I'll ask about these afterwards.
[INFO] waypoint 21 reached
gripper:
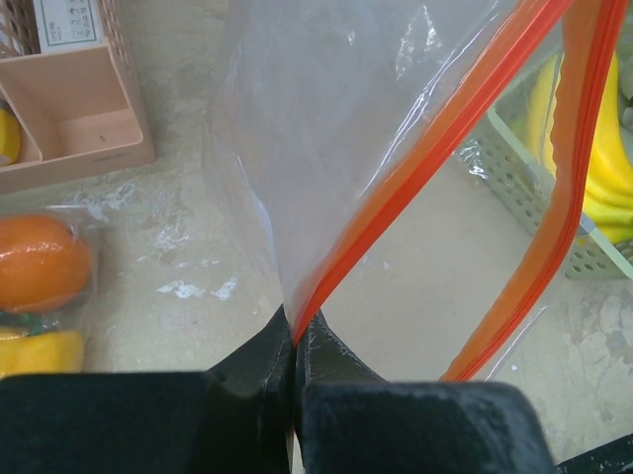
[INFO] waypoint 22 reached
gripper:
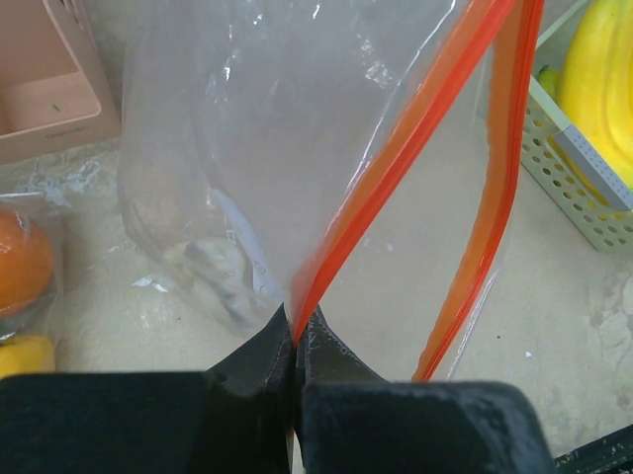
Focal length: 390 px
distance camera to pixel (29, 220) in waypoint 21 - 29 cm
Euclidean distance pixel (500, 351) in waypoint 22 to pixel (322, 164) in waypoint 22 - 24 cm
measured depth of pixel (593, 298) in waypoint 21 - 41 cm
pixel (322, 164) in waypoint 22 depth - 34 cm
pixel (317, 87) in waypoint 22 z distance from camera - 34 cm
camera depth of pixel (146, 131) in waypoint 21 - 35 cm
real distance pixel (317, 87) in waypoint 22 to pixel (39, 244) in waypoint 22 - 24 cm
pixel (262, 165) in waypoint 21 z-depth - 34 cm
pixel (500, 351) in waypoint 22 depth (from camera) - 35 cm
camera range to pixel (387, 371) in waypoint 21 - 36 cm
